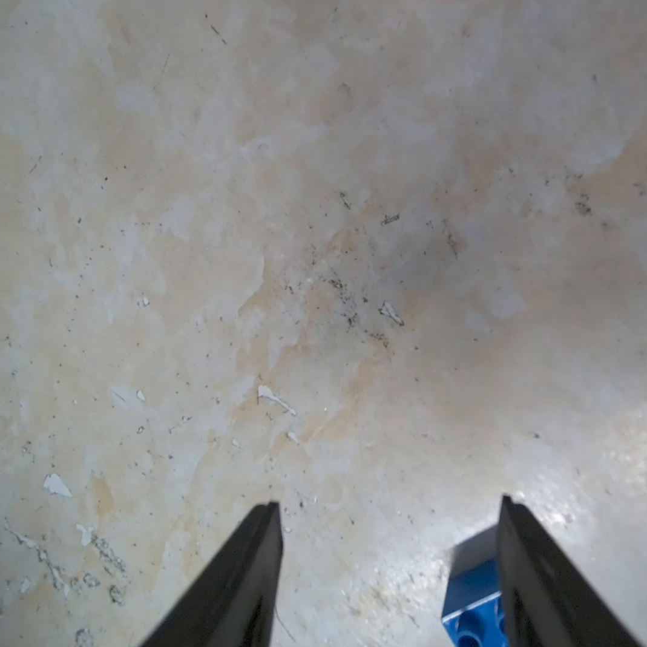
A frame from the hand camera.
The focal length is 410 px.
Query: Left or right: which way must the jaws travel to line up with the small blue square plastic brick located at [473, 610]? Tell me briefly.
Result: right
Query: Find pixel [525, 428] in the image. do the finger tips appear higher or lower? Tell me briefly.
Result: The finger tips are lower in the image.
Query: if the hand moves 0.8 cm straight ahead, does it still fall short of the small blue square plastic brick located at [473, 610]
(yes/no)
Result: Yes
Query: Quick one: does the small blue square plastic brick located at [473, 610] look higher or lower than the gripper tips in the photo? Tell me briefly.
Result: The small blue square plastic brick located at [473, 610] is lower in the photo.
